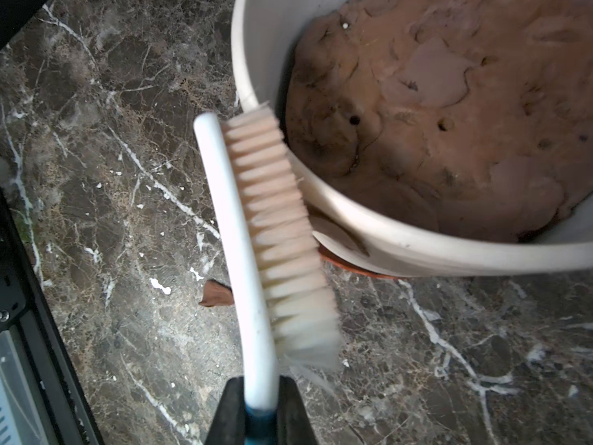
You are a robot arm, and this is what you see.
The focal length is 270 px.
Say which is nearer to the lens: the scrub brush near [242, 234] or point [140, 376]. scrub brush near [242, 234]
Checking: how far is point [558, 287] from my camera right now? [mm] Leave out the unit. 250
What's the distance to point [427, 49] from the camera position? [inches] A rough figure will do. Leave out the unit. 7
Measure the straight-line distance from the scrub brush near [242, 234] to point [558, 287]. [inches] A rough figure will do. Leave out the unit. 11
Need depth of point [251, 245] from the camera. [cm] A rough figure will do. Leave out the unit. 8
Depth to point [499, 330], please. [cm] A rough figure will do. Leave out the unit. 25
